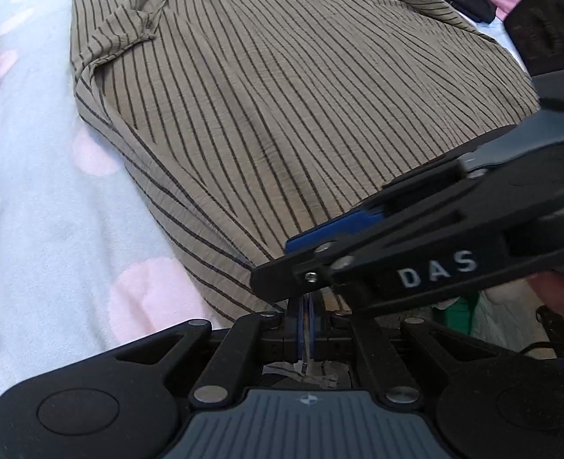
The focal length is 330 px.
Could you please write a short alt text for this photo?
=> A black robotic gripper reaches towards striped fabric lying on a spotted cloth.
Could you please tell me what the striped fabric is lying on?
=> A pale cloth with spots
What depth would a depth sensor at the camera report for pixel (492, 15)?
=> Its depth is about 19.8 in.
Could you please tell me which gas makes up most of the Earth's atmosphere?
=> Nitrogen
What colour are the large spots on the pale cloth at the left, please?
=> The spots are pale pink.
